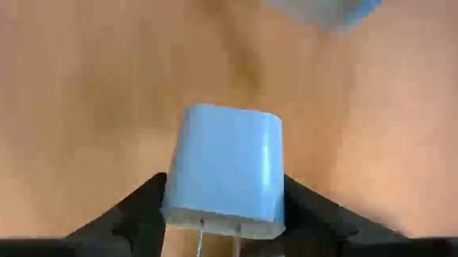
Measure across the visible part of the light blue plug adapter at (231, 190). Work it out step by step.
Actual size ≈ 3.8 cm
Edges: (167, 178), (284, 201)
Size in pixels = √((284 − 167)² + (201 − 178)²) = 119 px
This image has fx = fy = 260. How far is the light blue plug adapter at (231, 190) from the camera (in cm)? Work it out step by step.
Distance = focal length × actual size ÷ size in pixels = 260 × 3.8 ÷ 119 = 8.3 cm
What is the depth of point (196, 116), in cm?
8.8
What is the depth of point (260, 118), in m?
0.089
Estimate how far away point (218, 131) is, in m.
0.086
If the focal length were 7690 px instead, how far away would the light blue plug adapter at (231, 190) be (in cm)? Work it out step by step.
Distance = focal length × actual size ÷ size in pixels = 7690 × 3.8 ÷ 119 = 245.6 cm
